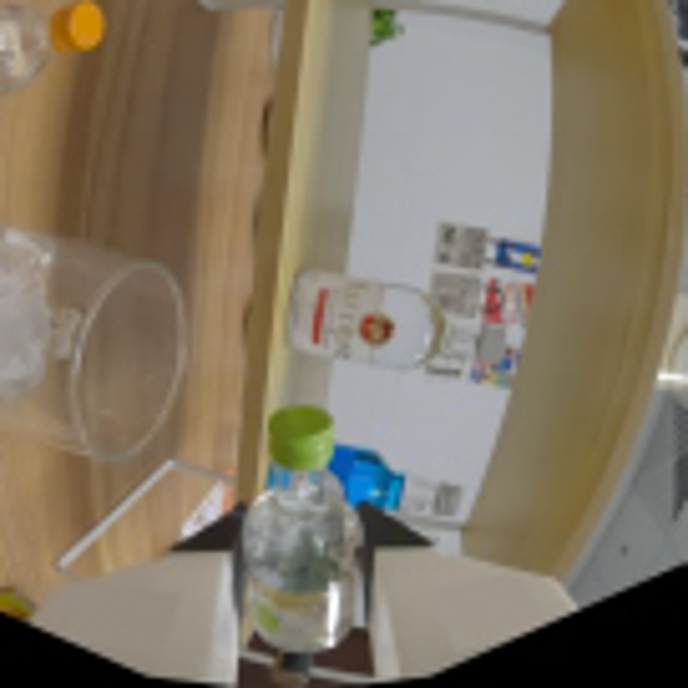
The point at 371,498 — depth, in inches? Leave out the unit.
8.3
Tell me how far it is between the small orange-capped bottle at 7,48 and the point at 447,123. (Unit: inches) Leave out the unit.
77.0
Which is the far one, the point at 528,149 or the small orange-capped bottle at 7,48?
point at 528,149
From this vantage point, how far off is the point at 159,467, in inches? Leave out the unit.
16.6
